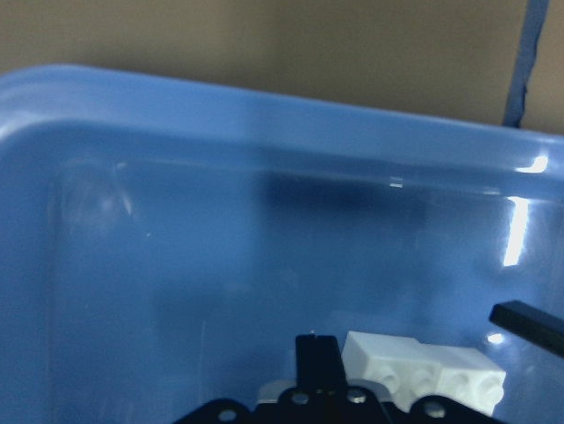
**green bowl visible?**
no

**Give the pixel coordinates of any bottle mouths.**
I can't spot any bottle mouths.

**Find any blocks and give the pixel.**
425,374

